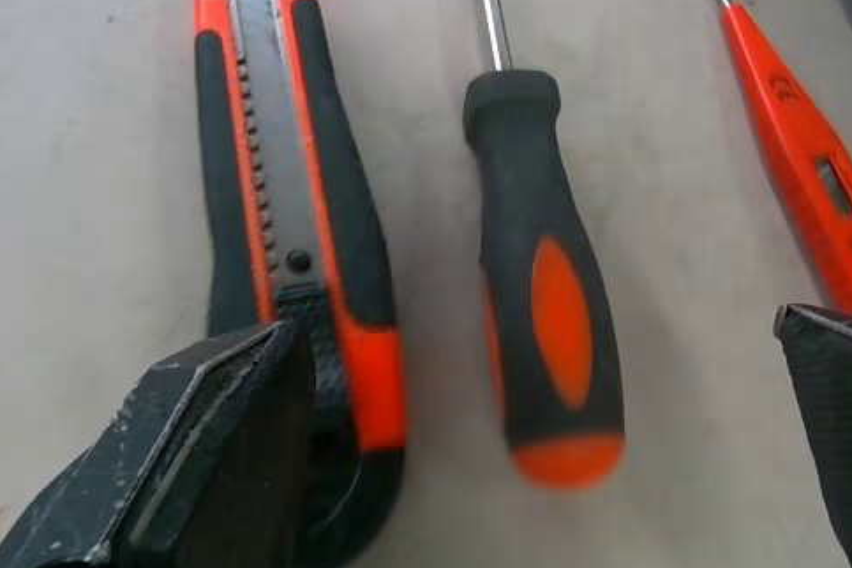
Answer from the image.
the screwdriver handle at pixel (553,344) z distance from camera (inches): 5.2
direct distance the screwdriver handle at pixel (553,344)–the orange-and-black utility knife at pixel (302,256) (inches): 2.0
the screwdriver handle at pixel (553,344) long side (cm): 9.3
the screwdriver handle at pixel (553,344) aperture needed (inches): 0.9
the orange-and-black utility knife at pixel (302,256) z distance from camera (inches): 5.4
